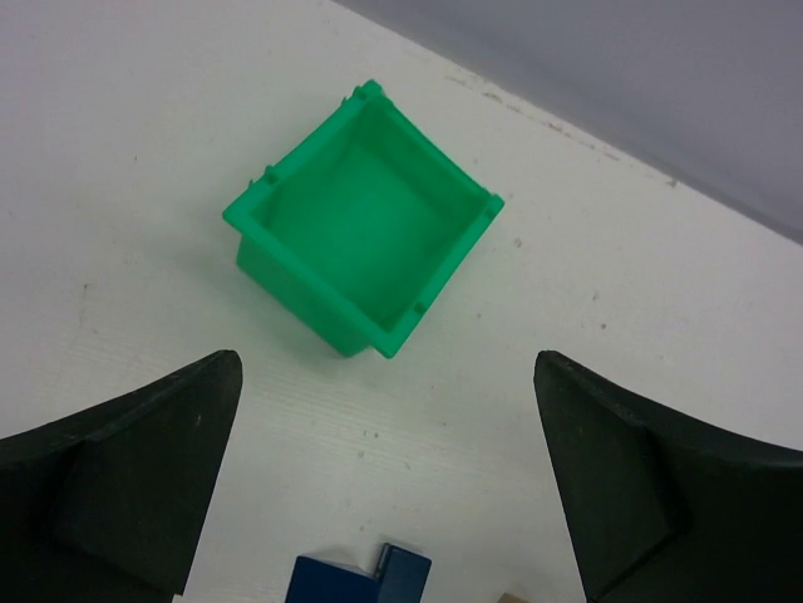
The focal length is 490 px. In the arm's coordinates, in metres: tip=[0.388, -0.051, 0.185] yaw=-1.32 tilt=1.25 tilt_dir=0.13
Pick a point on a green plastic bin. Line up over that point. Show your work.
Green plastic bin: at (358, 226)
Where the gripper would land: (287, 448)
Gap right in the image: about 0.037 m
Gap up in the image: about 0.165 m
Image right, in the arm's axes = (cos(yaw), sin(yaw)) = (cos(-1.32), sin(-1.32)) = (0.248, -0.969)
Image up, in the arm's axes = (-sin(yaw), cos(yaw)) = (0.969, 0.248)
Move = gap right * image right + gap up * image up = 0.037 * (0.248, -0.969) + 0.165 * (0.969, 0.248) = (0.169, 0.005) m
Goal = tip + move = (0.388, -0.051) + (0.169, 0.005) = (0.557, -0.046) m
Length of the move = sqrt(0.169^2 + 0.005^2) = 0.169 m
Lined up to begin with (within 0.02 m)? 0.169 >= 0.02, so no
